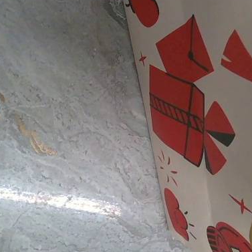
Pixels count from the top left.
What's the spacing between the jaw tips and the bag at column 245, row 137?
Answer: 5.9cm
